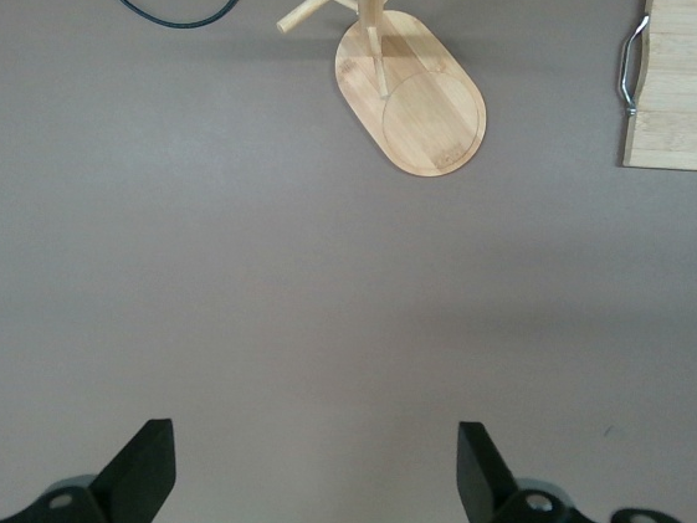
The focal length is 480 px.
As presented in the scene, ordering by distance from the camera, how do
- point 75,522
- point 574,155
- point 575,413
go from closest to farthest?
point 75,522 < point 574,155 < point 575,413

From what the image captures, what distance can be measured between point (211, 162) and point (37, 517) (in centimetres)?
58.0

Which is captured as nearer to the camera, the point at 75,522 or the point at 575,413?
the point at 75,522

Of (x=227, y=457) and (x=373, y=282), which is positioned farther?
(x=227, y=457)

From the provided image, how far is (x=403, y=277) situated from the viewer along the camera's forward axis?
64.6 cm

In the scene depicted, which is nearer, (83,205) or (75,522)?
(75,522)

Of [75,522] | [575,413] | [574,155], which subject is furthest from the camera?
[575,413]

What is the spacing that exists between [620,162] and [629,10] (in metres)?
0.18

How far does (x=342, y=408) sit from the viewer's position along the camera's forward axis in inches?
26.67

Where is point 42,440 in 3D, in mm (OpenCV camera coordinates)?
(-457, 267, 706)

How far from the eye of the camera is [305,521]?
0.71 meters

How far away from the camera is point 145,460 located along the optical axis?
128 millimetres

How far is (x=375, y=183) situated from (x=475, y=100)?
0.16m

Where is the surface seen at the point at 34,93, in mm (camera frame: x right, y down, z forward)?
(-417, -223, 634)

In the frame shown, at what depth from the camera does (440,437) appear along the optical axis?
2.220 ft

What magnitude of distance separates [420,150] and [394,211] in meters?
0.08

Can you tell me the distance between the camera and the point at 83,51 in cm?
62.3

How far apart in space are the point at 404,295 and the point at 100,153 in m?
0.45

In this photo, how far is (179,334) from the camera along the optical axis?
0.67 meters

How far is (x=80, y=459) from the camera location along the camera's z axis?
0.71 meters

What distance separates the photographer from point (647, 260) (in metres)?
0.63

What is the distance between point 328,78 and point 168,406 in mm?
507

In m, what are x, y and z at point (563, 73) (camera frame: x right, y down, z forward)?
(0.268, -0.234, 0.600)
